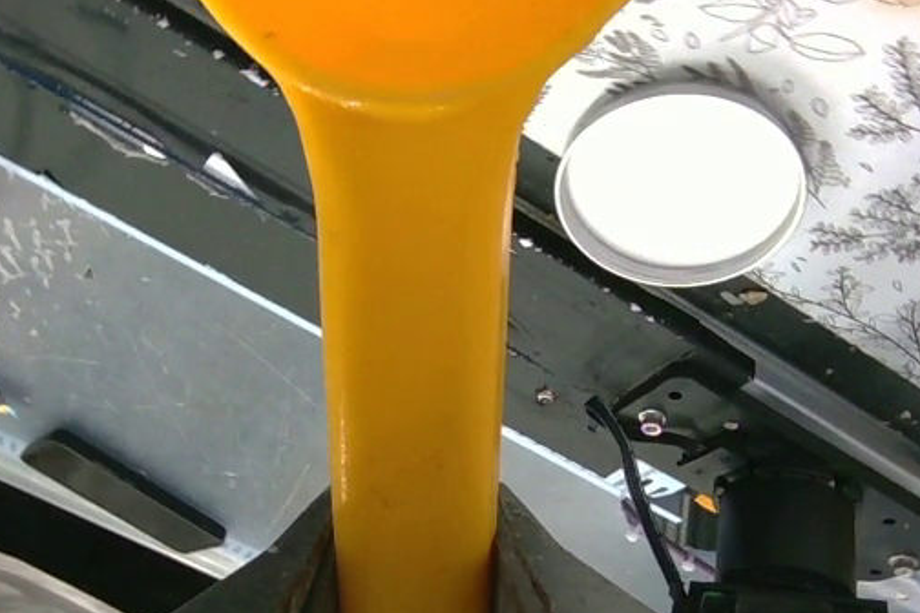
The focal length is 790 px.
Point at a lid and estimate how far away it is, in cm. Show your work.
Location: (679, 183)
Edges: (555, 185), (805, 185)
Apparent size = 805 - 555 = 250 px
Physical size ≈ 8.7 cm
Depth = focal length · physical size / apparent size = 790 · 8.7 / 250 = 27.5 cm
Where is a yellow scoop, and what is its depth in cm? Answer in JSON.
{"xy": [411, 42], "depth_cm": 7.7}
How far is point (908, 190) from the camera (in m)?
0.267
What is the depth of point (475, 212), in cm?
8.6
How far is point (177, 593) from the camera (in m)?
1.031
